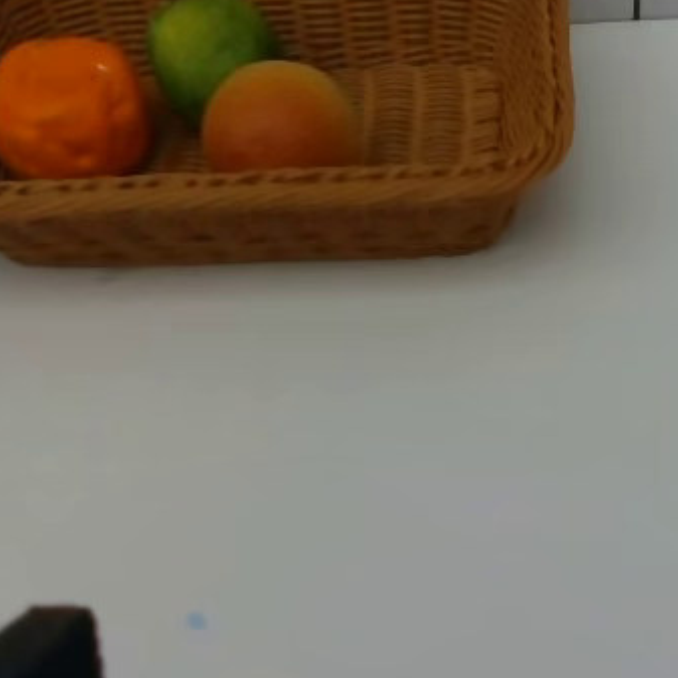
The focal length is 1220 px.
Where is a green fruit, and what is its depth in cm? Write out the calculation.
Pixel: (208, 33)
Edge pixels: (160, 80), (253, 7)
Apparent size = √((253 - 160)² + (80 - 7)²) = 118 px
Actual size ≈ 5.7 cm
Distance from the camera = focal length · actual size / apparent size = 1220 · 5.7 / 118 = 58.9 cm
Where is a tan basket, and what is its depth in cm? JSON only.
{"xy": [441, 33], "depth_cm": 64.1}
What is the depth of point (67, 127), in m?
0.54
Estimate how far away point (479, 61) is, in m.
0.64
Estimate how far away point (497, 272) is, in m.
0.54
